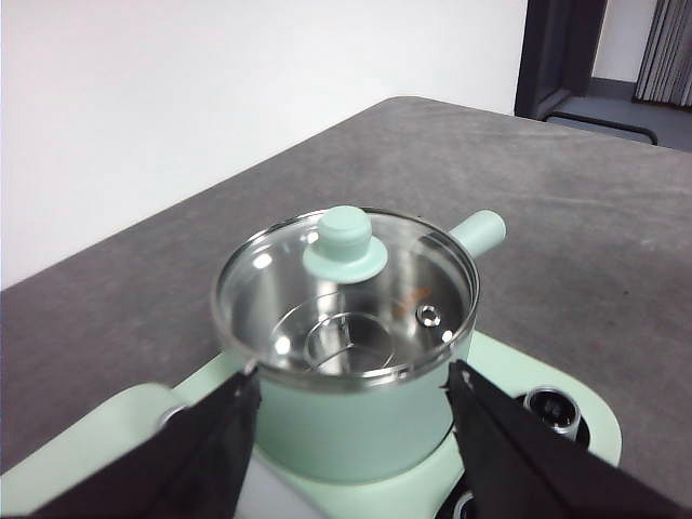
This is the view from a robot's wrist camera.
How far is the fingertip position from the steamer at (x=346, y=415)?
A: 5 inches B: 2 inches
A
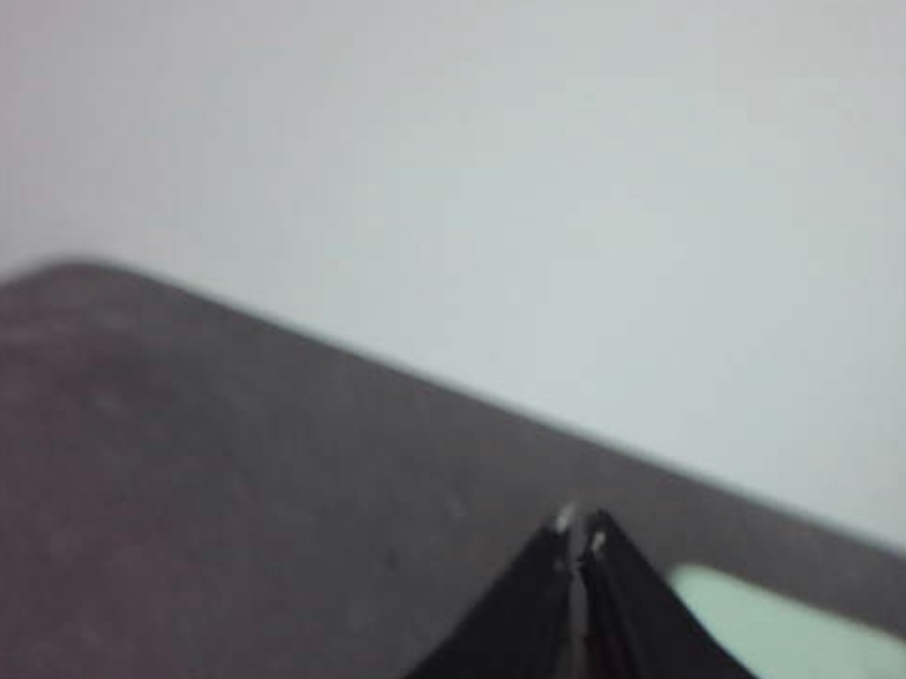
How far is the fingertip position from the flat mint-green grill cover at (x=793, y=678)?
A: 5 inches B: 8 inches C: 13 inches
C
